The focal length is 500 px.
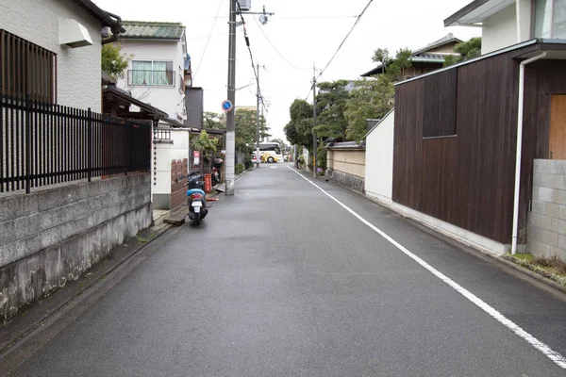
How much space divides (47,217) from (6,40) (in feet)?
10.2

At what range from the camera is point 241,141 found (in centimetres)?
4566

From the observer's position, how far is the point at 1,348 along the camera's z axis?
14.9 ft

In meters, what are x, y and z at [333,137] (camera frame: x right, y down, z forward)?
(3.93, -4.00, 38.75)

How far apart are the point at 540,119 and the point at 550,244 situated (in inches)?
88.9

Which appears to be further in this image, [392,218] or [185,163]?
[185,163]

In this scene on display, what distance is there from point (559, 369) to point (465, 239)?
678 centimetres

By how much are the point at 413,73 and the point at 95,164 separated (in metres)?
25.9

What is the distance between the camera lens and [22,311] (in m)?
5.44

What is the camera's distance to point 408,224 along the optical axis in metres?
13.6

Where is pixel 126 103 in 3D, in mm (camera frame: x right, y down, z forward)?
(-4098, -2241, 13070)

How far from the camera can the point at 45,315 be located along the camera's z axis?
549 centimetres

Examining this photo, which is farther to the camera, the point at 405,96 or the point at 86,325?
the point at 405,96

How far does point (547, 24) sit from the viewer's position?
12.3 metres

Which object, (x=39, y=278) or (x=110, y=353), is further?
(x=39, y=278)

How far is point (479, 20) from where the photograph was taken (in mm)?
15508

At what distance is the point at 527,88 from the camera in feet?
28.5

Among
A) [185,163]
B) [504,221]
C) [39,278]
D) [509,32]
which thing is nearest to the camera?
[39,278]

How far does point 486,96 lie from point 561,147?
5.68ft

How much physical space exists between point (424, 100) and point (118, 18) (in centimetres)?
836

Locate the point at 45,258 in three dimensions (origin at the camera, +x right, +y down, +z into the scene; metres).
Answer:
(-2.89, 0.86, 6.06)

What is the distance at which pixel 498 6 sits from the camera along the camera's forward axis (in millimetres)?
13922

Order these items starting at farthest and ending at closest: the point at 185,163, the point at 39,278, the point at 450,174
the point at 185,163
the point at 450,174
the point at 39,278
